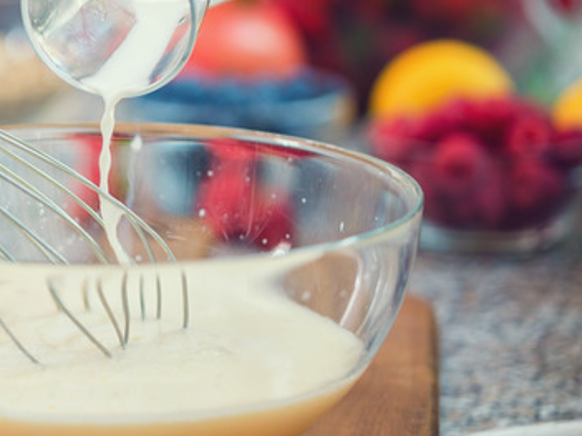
Operator: What's the camera's distance to the lemon at pixel (436, 78), in centimetres? A rough figure will do.
Robot: Approx. 99 cm
